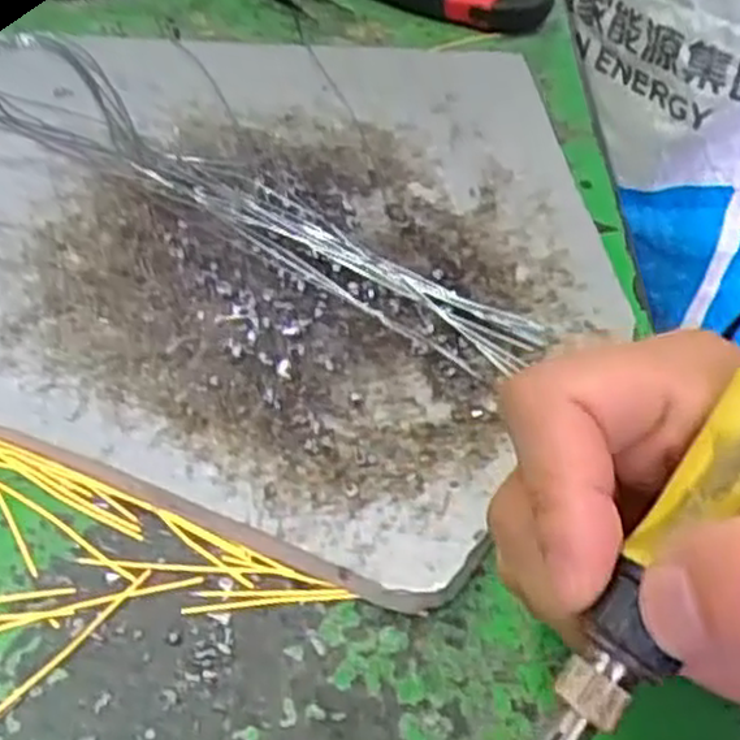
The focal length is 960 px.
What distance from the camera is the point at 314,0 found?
0.496m

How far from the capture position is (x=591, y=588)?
0.571 ft

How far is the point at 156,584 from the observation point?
23.6 centimetres

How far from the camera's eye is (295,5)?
490 millimetres

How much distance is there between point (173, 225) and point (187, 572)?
0.133 metres

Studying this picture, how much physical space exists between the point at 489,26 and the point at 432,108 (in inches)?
4.05

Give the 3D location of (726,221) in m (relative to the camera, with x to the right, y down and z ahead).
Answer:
(0.241, -0.100, 0.652)

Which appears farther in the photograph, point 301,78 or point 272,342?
point 301,78

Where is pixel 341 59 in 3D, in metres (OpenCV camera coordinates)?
(-0.013, -0.140, 0.428)

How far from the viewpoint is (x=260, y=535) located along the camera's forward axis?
9.42 inches

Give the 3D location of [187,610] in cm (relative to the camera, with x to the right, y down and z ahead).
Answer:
(-4.4, 5.8, 23.2)

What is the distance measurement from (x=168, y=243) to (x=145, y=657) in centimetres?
14.5

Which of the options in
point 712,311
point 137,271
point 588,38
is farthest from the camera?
point 712,311

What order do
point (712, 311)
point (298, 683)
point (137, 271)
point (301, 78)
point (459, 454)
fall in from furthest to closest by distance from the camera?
point (712, 311) → point (301, 78) → point (137, 271) → point (459, 454) → point (298, 683)

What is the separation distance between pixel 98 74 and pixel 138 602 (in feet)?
0.829

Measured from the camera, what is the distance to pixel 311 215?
12.90 inches

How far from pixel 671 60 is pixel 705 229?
13.1 centimetres

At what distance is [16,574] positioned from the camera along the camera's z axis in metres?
0.235

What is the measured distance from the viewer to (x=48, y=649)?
22.2 centimetres

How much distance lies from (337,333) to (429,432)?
0.151 ft

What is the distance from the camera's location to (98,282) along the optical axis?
11.83 inches

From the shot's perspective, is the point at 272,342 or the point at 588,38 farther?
the point at 588,38

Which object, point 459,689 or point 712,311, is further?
point 712,311
